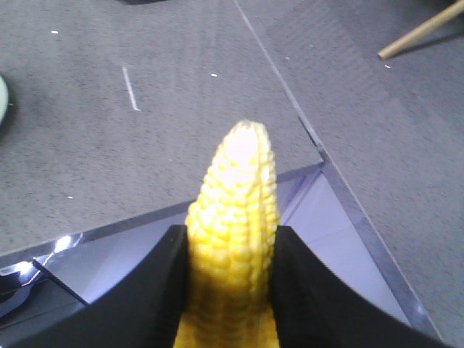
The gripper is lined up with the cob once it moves 0.00 m to the right and 0.02 m up.
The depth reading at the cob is 0.10 m.
